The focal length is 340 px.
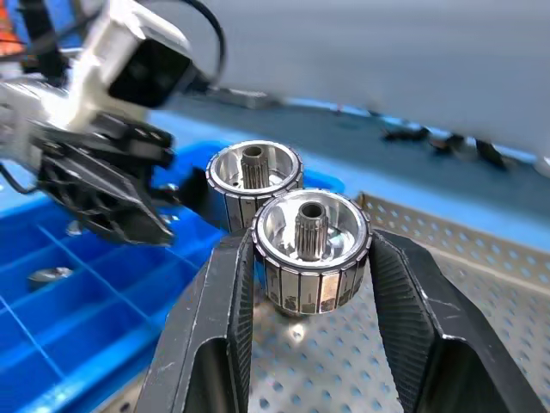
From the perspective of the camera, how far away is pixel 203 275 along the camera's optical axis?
0.236 ft

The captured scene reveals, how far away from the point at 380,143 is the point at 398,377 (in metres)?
0.59

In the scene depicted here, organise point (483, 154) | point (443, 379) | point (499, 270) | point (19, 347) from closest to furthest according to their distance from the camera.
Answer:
point (443, 379) → point (19, 347) → point (499, 270) → point (483, 154)

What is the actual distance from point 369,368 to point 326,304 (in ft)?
0.56

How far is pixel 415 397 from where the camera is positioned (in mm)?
66

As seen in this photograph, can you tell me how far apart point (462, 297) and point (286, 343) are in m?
0.21

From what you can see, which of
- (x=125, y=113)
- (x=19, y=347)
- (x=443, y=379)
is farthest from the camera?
(x=19, y=347)

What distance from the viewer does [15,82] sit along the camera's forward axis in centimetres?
20.2

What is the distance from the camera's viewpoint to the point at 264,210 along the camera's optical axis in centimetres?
10.3

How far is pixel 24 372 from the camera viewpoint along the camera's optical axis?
8.37 inches

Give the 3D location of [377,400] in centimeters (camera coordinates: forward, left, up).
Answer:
(21.7, -6.8, -12.4)

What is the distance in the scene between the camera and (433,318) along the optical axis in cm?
6.1

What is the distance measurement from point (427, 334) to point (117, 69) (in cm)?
17.6

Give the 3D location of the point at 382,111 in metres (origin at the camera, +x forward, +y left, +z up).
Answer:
(0.737, -0.242, 0.210)

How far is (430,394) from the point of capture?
0.207ft

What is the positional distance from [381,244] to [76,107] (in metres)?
0.17

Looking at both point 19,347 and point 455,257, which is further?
point 455,257

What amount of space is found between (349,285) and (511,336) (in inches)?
9.61

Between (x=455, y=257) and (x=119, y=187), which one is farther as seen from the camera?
(x=455, y=257)

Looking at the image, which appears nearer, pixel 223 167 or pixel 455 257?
pixel 223 167

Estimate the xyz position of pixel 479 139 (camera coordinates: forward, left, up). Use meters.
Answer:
(0.613, -0.378, 0.124)

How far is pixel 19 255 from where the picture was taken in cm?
30.7

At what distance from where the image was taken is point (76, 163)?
148 mm
